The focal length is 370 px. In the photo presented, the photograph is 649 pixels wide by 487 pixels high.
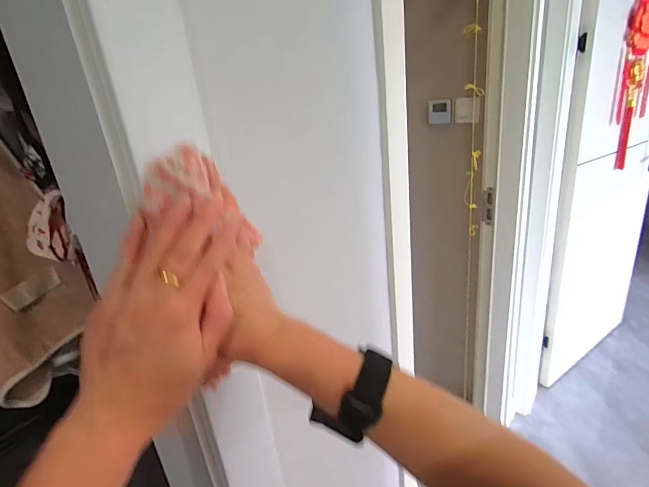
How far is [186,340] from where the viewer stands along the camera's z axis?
0.243 m

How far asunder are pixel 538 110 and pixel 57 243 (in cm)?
140.1

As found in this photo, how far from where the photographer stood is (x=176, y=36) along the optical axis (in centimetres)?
26.5

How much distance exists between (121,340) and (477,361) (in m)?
1.738

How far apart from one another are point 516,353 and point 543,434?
47.9 cm

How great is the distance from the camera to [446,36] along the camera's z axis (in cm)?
154.0

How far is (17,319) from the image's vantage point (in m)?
0.579

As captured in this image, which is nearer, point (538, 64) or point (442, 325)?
point (538, 64)

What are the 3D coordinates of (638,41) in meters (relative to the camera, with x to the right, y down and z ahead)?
(1.237, -0.797, 1.424)

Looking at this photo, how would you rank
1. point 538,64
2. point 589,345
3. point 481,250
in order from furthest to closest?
point 589,345
point 481,250
point 538,64

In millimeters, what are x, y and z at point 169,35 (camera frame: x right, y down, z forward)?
(-107, -144, 262)

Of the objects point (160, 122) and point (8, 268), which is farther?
point (8, 268)

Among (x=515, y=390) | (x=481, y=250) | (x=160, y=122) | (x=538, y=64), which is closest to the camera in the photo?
(x=160, y=122)

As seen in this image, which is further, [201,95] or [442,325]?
[442,325]

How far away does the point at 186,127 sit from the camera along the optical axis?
0.277 meters

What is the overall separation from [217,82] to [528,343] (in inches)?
67.34

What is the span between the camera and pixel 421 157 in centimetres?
192.0

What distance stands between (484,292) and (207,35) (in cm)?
142.4

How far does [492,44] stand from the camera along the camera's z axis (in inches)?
47.16

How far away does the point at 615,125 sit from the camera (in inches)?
62.44

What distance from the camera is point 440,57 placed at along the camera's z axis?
159.5cm

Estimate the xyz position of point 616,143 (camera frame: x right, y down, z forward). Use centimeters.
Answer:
(130.1, -44.4, 161.4)

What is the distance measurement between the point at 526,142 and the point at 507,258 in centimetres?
43.8
